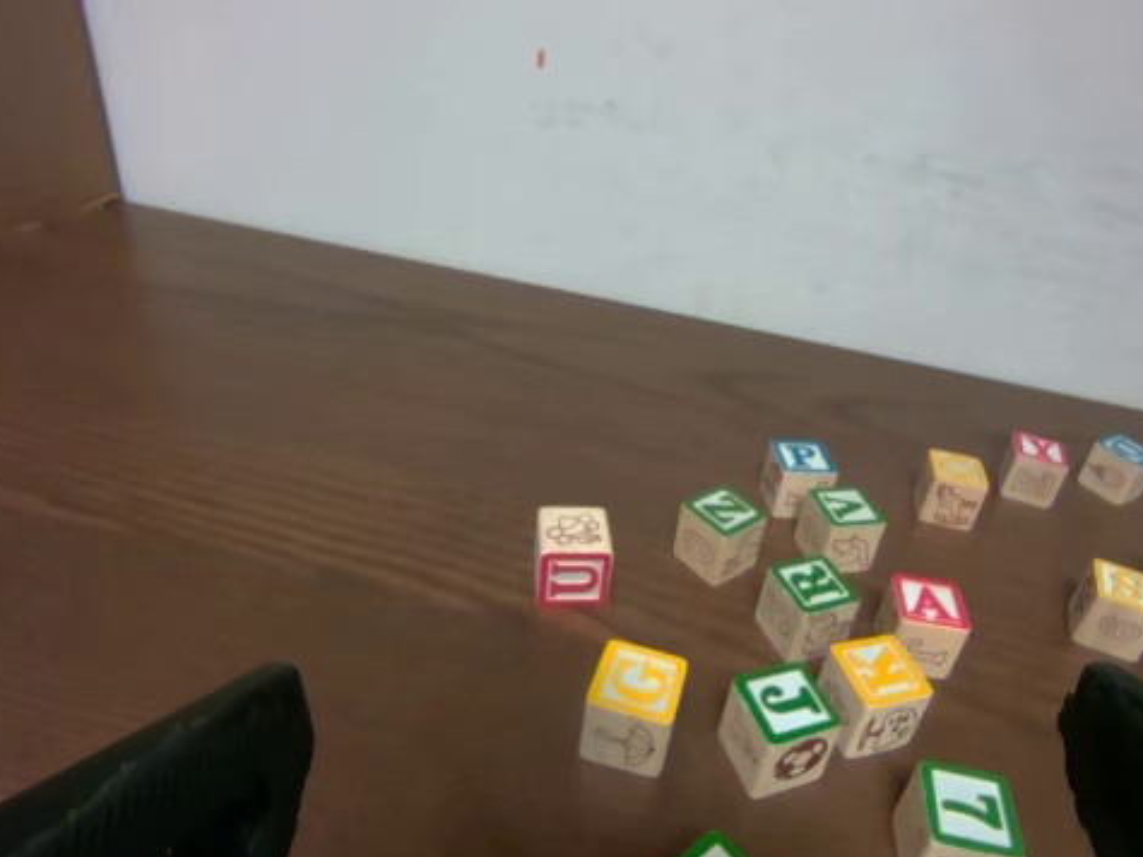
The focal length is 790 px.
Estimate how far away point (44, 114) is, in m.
0.575
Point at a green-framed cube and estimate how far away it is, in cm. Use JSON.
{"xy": [807, 603], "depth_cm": 31.5}
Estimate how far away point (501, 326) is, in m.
0.557
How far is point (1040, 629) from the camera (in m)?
0.369
